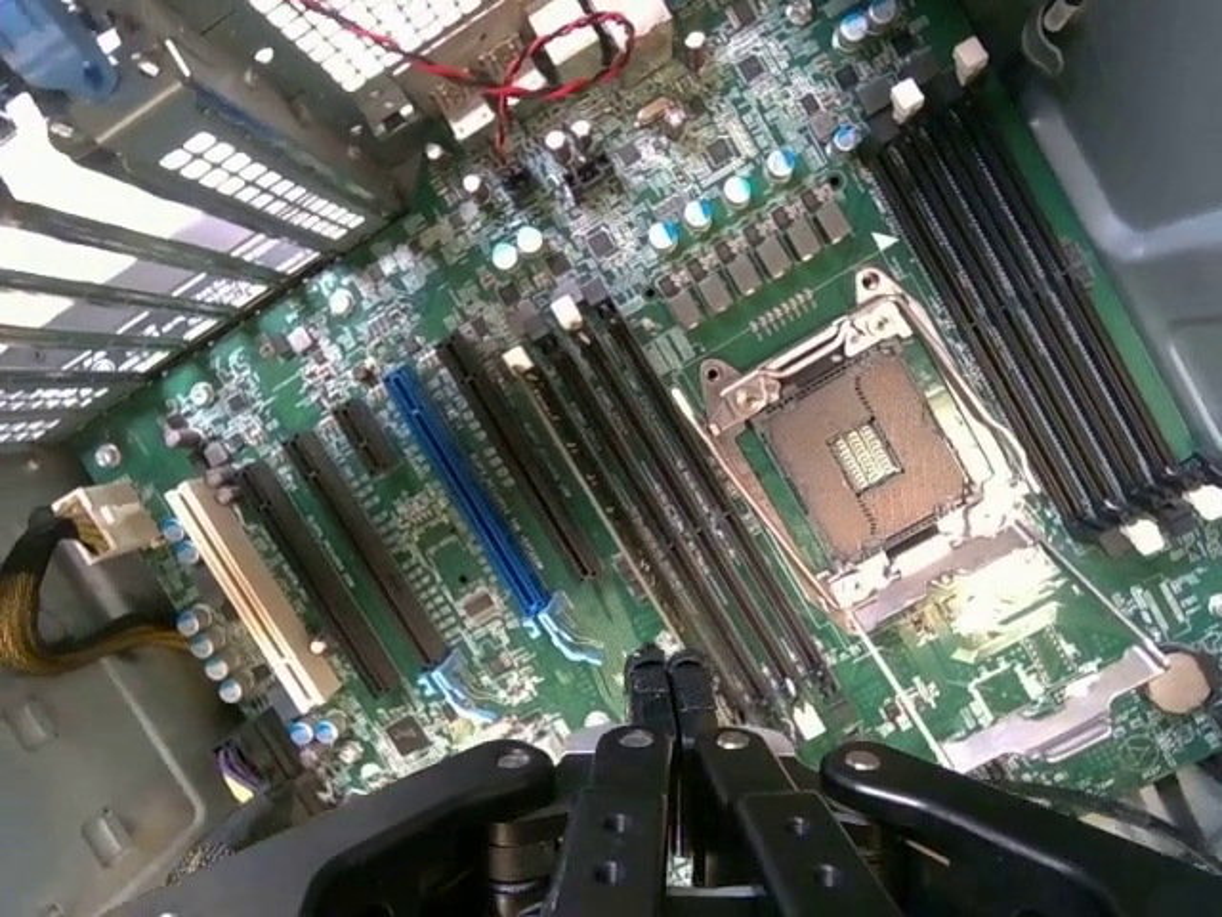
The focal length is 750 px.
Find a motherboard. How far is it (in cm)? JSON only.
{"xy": [760, 373], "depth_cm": 23.4}
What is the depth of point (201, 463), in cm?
25.4
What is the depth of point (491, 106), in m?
0.223
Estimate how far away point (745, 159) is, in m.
0.233
